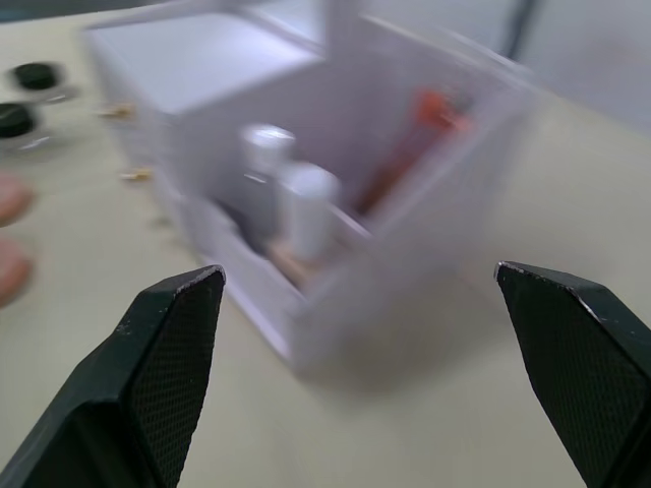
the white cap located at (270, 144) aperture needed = 2.8 centimetres
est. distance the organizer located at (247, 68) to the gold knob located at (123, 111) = 9.1 centimetres
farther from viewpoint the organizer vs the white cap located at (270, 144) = The organizer
